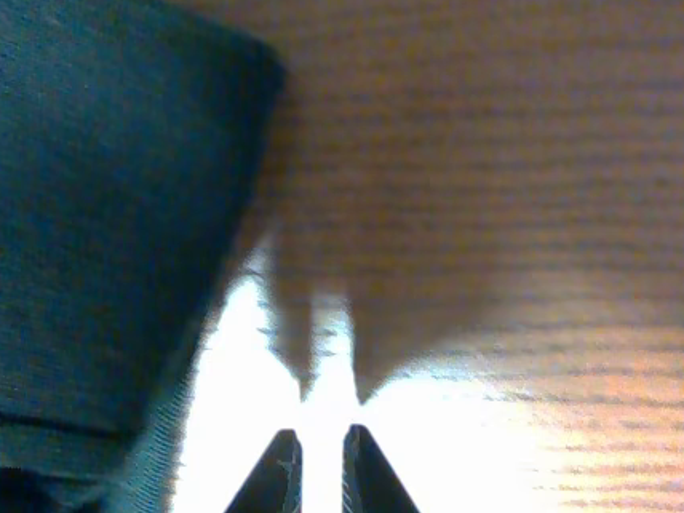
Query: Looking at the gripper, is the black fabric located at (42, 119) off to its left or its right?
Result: left
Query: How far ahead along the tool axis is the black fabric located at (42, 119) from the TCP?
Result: approx. 19 mm
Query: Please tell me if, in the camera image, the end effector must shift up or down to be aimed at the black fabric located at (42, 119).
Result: up
